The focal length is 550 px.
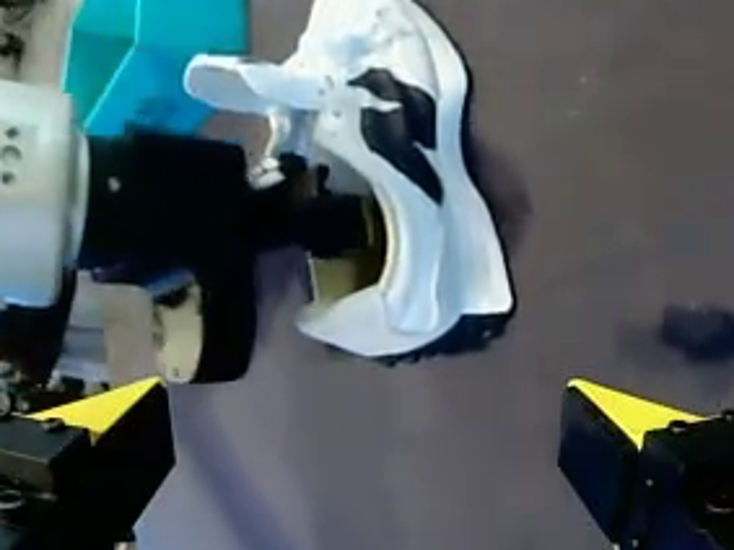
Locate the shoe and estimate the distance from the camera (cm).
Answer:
(398, 151), 30.7 cm

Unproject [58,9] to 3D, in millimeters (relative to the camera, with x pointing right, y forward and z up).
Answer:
(-3788, 5263, 3072)

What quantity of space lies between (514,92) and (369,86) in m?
0.094

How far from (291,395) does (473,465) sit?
0.673 feet

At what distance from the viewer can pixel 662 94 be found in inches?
10.04

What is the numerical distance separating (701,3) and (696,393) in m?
0.210

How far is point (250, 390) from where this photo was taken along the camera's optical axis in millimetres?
557

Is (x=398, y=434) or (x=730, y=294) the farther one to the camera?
(x=398, y=434)

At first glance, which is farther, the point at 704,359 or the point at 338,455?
the point at 338,455

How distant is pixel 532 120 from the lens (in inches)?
12.50

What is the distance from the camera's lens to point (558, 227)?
30.8 centimetres

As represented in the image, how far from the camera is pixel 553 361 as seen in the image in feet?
1.017

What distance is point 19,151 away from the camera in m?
0.165

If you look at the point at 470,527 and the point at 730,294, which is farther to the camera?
the point at 470,527

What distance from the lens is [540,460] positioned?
315 mm

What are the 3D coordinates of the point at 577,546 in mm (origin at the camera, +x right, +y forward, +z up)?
(127, 292, -173)

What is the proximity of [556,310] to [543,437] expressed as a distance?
0.261ft

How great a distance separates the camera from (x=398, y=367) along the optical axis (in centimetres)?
40.3
